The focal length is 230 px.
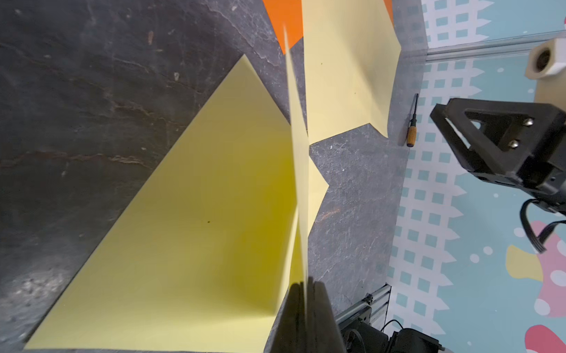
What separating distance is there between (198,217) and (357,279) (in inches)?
15.06

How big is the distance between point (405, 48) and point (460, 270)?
562 millimetres

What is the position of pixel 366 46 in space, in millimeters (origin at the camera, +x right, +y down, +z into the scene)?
(130, -190, 344)

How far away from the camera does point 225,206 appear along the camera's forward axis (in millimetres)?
191

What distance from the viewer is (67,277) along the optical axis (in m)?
0.127

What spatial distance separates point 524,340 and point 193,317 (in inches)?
29.43

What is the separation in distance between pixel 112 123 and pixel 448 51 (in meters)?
0.928

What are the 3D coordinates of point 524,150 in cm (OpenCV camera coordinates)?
(21.6, -2.1, 18.7)

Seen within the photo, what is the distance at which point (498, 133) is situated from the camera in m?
0.210

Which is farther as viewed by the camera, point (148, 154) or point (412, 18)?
point (412, 18)

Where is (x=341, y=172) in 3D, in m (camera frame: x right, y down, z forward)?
(0.088, -0.006, 0.338)

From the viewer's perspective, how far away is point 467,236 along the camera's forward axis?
1.977ft

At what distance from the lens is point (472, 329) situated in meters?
0.563

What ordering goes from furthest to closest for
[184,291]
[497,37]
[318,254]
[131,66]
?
[497,37] > [318,254] > [184,291] > [131,66]

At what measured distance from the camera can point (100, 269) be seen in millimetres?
136

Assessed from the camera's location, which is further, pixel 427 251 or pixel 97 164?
pixel 427 251

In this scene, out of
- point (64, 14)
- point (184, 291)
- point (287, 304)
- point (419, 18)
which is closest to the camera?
point (287, 304)

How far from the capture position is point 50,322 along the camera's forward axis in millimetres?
125

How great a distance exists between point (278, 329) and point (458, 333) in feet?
2.508

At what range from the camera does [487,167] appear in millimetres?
214

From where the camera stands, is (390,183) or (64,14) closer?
(64,14)

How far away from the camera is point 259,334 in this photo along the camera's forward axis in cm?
24.6

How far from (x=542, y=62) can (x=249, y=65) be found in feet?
0.960
